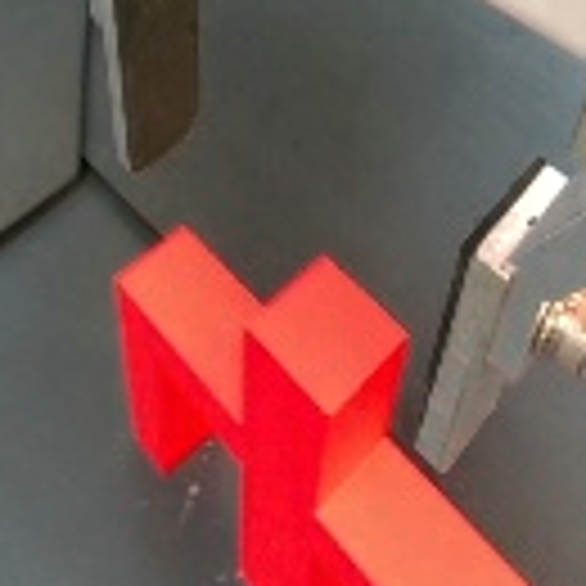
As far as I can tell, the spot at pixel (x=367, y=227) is 28.8 cm from the camera.
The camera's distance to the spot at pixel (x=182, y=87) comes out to 17.1 cm.
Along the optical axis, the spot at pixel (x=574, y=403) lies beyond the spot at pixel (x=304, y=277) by 5.6 cm.
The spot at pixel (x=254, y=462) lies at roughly 21.0 cm from the camera.
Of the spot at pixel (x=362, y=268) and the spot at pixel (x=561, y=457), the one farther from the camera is the spot at pixel (x=362, y=268).
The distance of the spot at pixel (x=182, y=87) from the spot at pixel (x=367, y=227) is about 13.0 cm.
